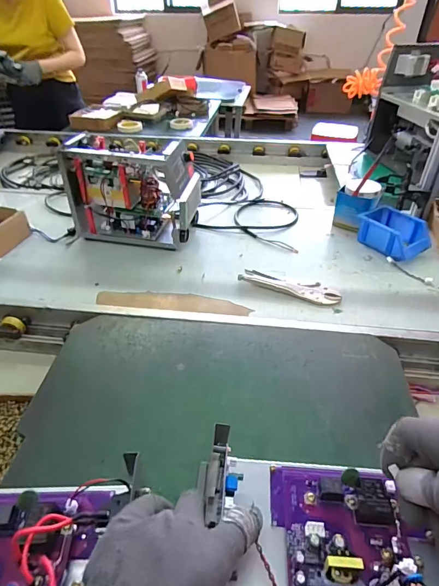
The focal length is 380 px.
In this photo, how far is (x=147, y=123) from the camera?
5.821 feet

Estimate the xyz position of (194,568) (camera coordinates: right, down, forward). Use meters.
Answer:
(-0.015, 0.163, 0.222)

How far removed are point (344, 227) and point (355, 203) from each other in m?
0.080

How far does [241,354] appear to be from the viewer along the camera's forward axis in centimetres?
66.4

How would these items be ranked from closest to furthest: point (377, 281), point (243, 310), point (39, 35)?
point (243, 310), point (377, 281), point (39, 35)

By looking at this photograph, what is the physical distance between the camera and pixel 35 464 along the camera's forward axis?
0.508 metres

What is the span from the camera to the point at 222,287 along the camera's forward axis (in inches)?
32.14

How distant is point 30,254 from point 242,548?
864mm

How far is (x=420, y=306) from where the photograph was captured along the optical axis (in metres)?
0.775

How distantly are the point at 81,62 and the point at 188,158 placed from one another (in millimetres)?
1326

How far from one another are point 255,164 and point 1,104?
72.24 inches

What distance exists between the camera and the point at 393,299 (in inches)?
31.26

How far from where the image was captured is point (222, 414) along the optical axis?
0.577 meters

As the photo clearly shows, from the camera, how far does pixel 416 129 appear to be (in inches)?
54.72

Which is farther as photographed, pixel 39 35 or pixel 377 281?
pixel 39 35

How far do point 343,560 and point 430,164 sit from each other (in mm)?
982

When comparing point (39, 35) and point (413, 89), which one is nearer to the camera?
point (413, 89)

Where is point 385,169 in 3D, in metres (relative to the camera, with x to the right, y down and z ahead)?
(0.627, -0.464, 1.417)

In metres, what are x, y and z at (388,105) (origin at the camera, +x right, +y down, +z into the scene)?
(0.627, -0.694, 1.394)

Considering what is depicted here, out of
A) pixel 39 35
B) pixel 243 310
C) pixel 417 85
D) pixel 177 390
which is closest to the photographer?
pixel 177 390

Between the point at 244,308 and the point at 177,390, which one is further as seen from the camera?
the point at 244,308

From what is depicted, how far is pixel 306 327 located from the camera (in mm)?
717

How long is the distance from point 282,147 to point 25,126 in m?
1.200
